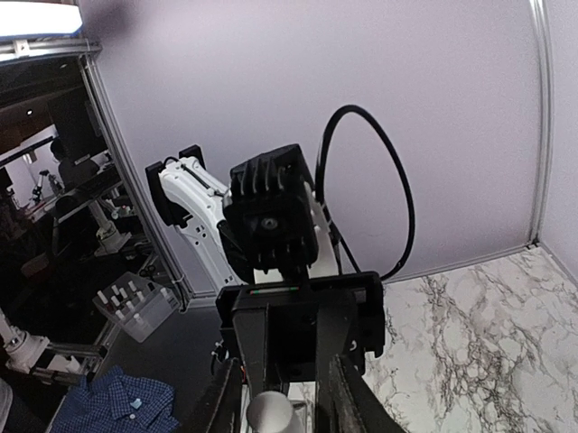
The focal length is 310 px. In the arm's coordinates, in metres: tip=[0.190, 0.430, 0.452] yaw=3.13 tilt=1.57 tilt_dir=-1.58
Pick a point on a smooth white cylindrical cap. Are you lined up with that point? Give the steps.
Smooth white cylindrical cap: at (272, 414)
Going straight down, the gripper lands at: (306, 422)
Offset right in the picture ≈ -0.005 m
Offset up in the picture ≈ -0.013 m, after correcting for the viewing angle (in raw pixels, the point is above the landing spot)
Picture right, in the arm's axes = (cos(yaw), sin(yaw)) = (cos(3.13), sin(3.13)) = (-1.000, 0.012)
Picture up, in the arm's axes = (-sin(yaw), cos(yaw)) = (-0.012, -1.000)
Move = offset right × picture right + offset up × picture up = -0.005 × (-1.000, 0.012) + (-0.013) × (-0.012, -1.000) = (0.005, 0.013) m
New position = tip + move = (0.190, 0.430) + (0.005, 0.013) = (0.195, 0.443) m
Length of the move = √(0.005² + 0.013²) = 0.014 m
Lined up (within 0.02 m)? 0.014 < 0.02, so yes
